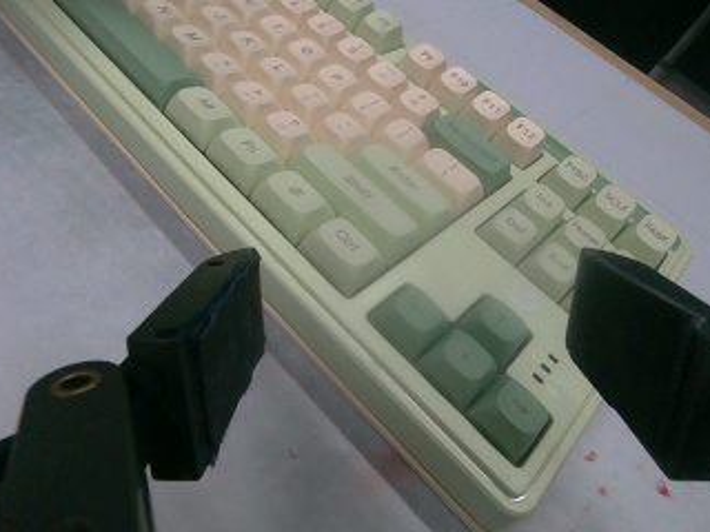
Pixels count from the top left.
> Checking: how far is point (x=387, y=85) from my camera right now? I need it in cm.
Roughly 19.7 centimeters from the viewpoint.
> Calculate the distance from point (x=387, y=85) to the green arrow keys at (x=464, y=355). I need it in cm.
Around 11.9 centimeters, point to point.
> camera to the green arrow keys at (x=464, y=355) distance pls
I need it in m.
The camera is 0.131 meters from the green arrow keys at (x=464, y=355).
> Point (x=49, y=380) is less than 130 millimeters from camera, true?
Yes
